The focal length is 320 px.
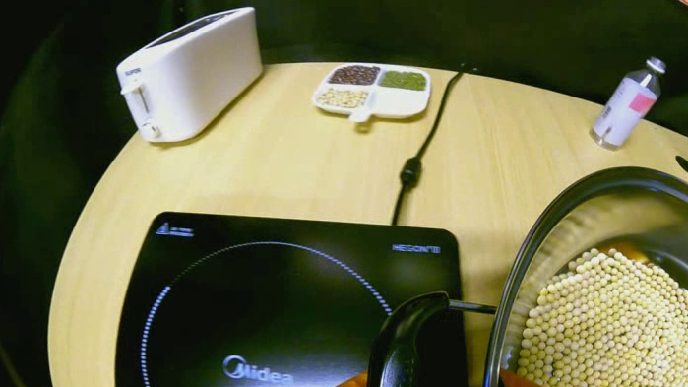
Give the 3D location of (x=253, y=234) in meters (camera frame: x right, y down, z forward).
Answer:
(-0.069, 0.032, 0.229)

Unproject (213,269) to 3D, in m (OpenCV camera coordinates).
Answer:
(-0.099, 0.056, 0.211)

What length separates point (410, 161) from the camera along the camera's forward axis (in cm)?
31.9

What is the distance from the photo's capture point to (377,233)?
219mm

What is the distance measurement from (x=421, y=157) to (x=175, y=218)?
26.3 cm

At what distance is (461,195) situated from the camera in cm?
30.1

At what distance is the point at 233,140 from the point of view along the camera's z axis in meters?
0.40

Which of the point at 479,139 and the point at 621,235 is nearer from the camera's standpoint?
the point at 621,235

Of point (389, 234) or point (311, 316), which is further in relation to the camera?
point (389, 234)

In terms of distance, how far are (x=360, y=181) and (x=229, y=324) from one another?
0.661 feet

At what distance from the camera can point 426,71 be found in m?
0.50

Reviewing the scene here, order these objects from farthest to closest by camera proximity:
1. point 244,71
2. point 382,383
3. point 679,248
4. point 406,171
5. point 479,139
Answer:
point 244,71, point 479,139, point 406,171, point 679,248, point 382,383

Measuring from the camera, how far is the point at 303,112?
1.389 ft

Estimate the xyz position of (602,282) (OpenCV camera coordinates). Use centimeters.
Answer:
(16.4, 6.2, 14.3)

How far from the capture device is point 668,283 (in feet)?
0.42

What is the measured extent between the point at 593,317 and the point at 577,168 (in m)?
0.27

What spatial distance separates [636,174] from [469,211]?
17.3 centimetres

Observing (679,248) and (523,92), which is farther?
(523,92)

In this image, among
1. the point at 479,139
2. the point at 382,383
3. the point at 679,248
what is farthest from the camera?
the point at 479,139

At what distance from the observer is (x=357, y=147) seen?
0.36m

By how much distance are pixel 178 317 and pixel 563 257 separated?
26.2cm

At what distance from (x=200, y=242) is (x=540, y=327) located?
247 millimetres

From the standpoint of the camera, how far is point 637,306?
126 mm
